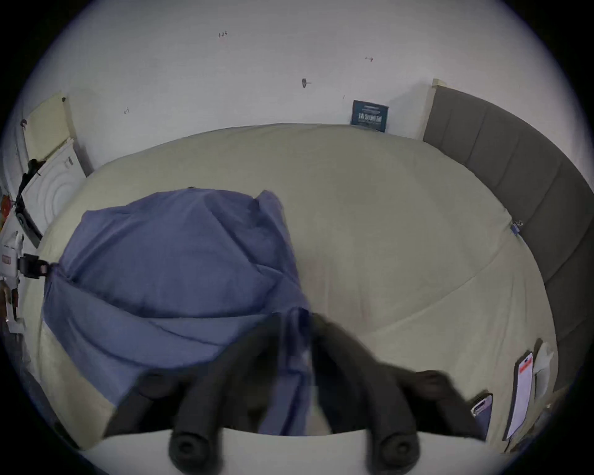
The depth of the point at (175, 188) is 31 centimeters.
In the comparison between the point at (180, 164) and the point at (435, 306), the closer to the camera is the point at (435, 306).
The point at (414, 314) is at a depth of 15 centimeters.
The point at (173, 183) has a depth from the camera of 32 centimeters.
